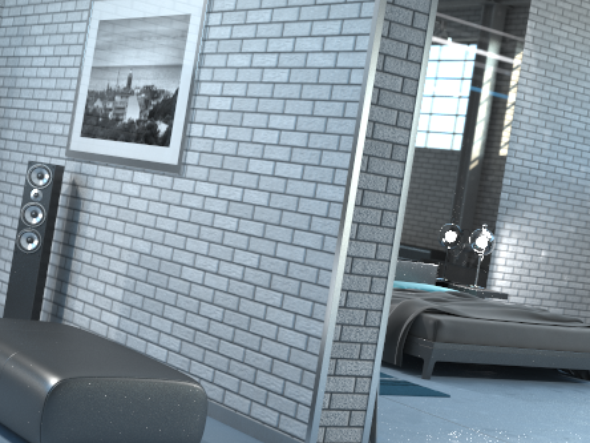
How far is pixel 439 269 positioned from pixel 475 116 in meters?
1.48

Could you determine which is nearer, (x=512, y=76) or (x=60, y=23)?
(x=60, y=23)

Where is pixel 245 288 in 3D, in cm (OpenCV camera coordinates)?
(-23, 31, 550)

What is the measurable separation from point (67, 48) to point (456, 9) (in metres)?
4.41

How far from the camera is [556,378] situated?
909 cm

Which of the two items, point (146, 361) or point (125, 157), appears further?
point (125, 157)

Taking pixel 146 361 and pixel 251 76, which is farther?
pixel 251 76

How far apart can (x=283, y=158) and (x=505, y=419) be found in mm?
2367

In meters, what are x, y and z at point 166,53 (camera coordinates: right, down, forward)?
(-0.69, -0.90, 6.40)

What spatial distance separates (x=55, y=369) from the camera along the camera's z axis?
4.36 meters

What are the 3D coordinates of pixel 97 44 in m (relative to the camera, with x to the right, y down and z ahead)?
(-1.18, -1.06, 7.16)

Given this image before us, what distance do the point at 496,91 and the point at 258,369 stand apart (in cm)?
646

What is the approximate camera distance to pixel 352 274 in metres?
4.97

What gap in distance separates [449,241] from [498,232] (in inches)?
31.1

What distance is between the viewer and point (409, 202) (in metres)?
10.7

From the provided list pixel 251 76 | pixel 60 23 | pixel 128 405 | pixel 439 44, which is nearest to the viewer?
pixel 128 405

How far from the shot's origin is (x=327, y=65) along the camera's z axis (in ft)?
16.9

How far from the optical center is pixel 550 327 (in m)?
8.64

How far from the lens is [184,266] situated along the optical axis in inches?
236

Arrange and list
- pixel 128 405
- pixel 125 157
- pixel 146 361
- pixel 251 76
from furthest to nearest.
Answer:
pixel 125 157, pixel 251 76, pixel 146 361, pixel 128 405

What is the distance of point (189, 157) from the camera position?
6.09m

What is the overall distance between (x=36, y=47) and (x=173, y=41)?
1980 mm

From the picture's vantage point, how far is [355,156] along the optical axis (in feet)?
16.1
